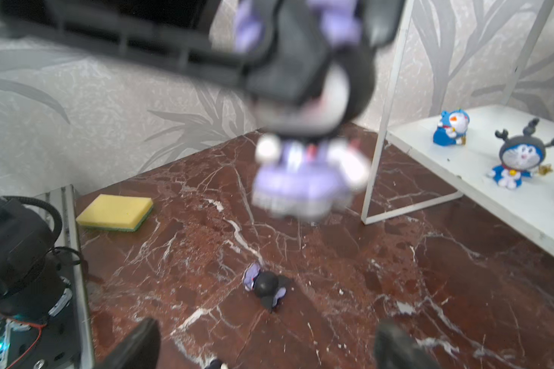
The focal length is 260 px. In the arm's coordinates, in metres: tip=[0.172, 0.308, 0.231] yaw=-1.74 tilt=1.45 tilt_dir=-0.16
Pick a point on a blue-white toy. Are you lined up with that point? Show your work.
Blue-white toy: pixel (452, 126)
Spot straight below the gripper: below the image
Gap right in the image ≈ 0.217 m
Gap up in the image ≈ 0.224 m
Image right, in the arm's axes = (cos(yaw), sin(yaw)) = (cos(-1.74), sin(-1.74)) = (-0.168, -0.986)
Image up, in the arm's axes = (-sin(yaw), cos(yaw)) = (0.986, -0.168)
Move = gap right × image right + gap up × image up = 0.217 × (-0.168, -0.986) + 0.224 × (0.986, -0.168) = (0.184, -0.252) m
Goal = tip + move = (0.172, 0.308) + (0.184, -0.252) = (0.356, 0.056) m
Distance to move = √(0.184² + (-0.252)²) = 0.312 m
Lined up (within 0.02 m)? 0.312 ≥ 0.02, so no
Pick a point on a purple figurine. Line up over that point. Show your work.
Purple figurine: pixel (263, 282)
Spot straight below the gripper: below the image
Gap right in the image ≈ -0.012 m
Gap up in the image ≈ 0.157 m
Image right, in the arm's axes = (cos(yaw), sin(yaw)) = (cos(-1.74), sin(-1.74)) = (-0.168, -0.986)
Image up, in the arm's axes = (-sin(yaw), cos(yaw)) = (0.986, -0.168)
Move = gap right × image right + gap up × image up = -0.012 × (-0.168, -0.986) + 0.157 × (0.986, -0.168) = (0.157, -0.015) m
Goal = tip + move = (0.172, 0.308) + (0.157, -0.015) = (0.329, 0.293) m
Distance to move = √(0.157² + (-0.015)²) = 0.158 m
Lined up before the move (within 0.02 m)? 0.158 ≥ 0.02, so no
